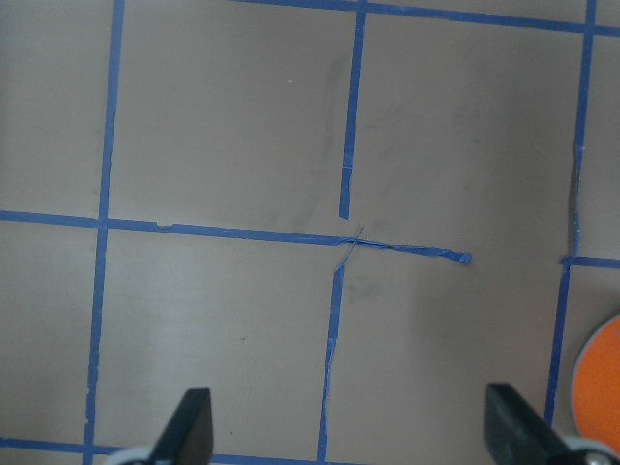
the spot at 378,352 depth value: 46.7 centimetres
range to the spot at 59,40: 44.5 centimetres
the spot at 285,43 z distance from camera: 44.9 centimetres
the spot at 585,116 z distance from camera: 45.8 centimetres
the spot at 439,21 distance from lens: 45.0 centimetres
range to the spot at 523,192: 46.1 centimetres
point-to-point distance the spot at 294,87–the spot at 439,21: 15.9 centimetres
